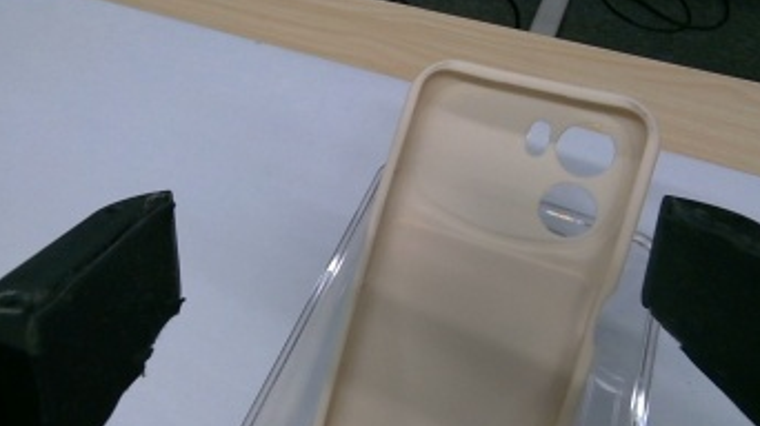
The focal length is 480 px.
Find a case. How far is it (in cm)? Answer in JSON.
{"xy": [523, 151], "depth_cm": 17.1}
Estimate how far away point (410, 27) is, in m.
0.357
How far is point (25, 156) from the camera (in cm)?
30.1
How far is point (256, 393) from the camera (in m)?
0.209
